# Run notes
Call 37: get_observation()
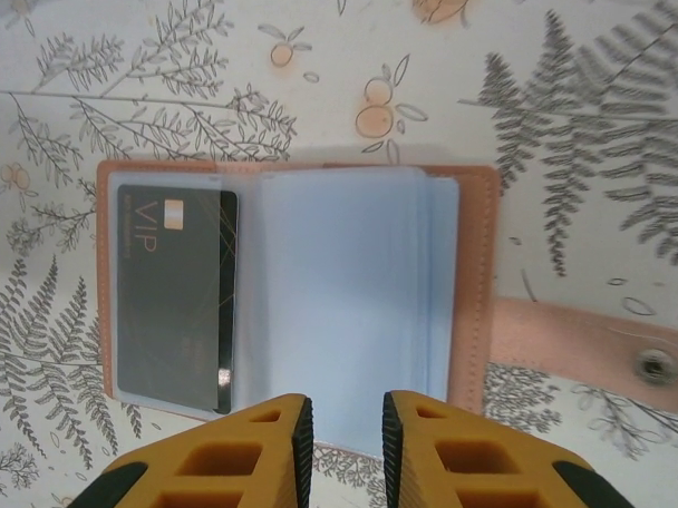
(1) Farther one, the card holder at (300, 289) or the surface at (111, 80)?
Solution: surface at (111, 80)
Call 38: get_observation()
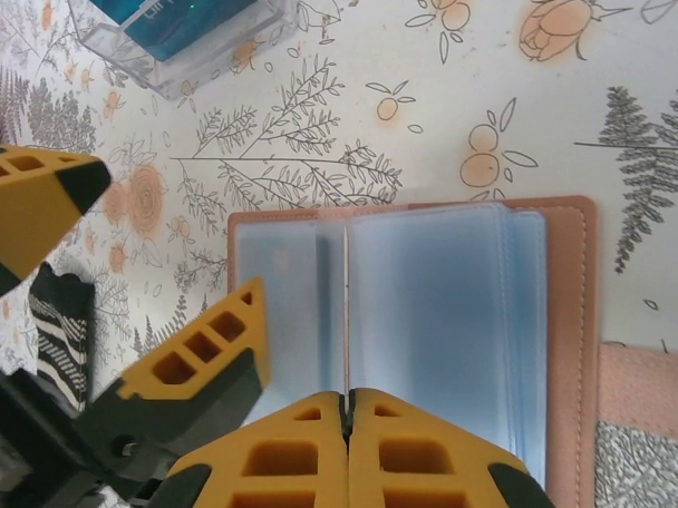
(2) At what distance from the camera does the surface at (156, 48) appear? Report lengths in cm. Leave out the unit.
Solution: 22.9
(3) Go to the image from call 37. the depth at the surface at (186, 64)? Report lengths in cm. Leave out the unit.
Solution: 17.1
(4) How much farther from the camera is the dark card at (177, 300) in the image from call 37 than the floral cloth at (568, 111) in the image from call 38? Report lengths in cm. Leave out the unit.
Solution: 4.9
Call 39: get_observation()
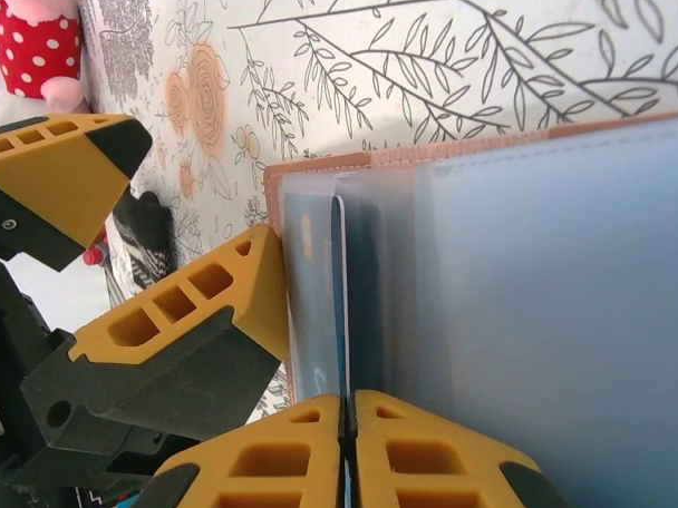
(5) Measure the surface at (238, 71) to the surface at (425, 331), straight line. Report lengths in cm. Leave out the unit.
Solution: 11.8
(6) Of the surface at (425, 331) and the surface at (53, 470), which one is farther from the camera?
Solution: surface at (53, 470)
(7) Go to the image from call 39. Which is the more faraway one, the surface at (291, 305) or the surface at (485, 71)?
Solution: surface at (291, 305)
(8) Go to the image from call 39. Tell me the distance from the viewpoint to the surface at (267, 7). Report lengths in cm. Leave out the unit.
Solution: 13.2
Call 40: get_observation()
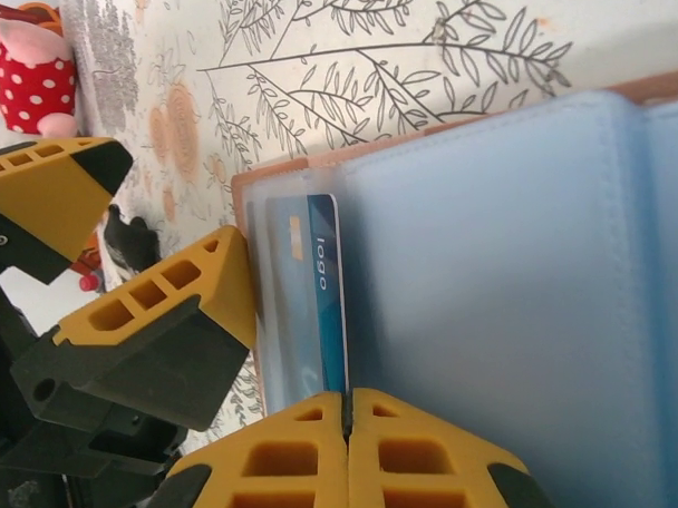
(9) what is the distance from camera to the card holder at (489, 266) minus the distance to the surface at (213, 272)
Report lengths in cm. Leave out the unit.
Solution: -6.6
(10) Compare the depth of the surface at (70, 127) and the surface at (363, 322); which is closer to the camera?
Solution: surface at (363, 322)
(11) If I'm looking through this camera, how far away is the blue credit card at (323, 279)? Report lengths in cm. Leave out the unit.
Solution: 10.3
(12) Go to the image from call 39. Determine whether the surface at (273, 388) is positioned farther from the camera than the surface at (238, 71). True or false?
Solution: True
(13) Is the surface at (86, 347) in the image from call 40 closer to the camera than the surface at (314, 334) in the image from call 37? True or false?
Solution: True
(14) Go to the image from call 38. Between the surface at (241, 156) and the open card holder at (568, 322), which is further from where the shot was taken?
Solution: surface at (241, 156)
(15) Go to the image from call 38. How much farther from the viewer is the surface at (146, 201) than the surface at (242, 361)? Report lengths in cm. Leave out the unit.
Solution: 13.5
